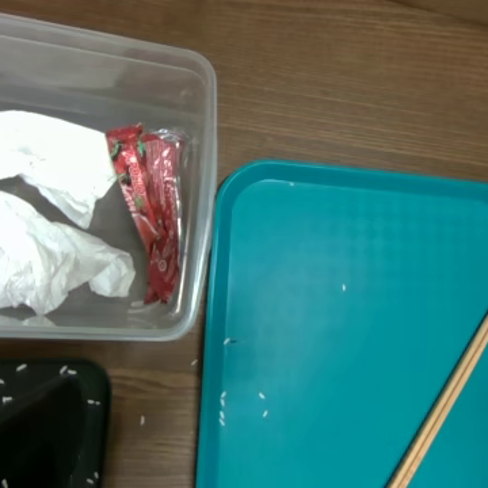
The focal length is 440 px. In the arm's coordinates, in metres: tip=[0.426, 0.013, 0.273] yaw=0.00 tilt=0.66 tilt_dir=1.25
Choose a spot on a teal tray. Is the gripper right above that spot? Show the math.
Teal tray: at (368, 258)
Spot straight below the gripper: (213, 340)
Error right in the image ≈ 0.134 m
Error up in the image ≈ 0.073 m
Image right, in the arm's axes = (cos(yaw), sin(yaw)) = (cos(0.00), sin(0.00)) = (1.000, 0.000)
Image up, in the arm's axes = (-sin(yaw), cos(yaw)) = (0.000, 1.000)
Move = error right * image right + error up * image up = 0.134 * (1.000, 0.000) + 0.073 * (0.000, 1.000) = (0.134, 0.073) m
Target = tip + move = (0.426, 0.013) + (0.134, 0.073) = (0.560, 0.086) m
Length of the move = sqrt(0.134^2 + 0.073^2) = 0.153 m
Lined up (within 0.02 m)? 0.153 >= 0.02, so no
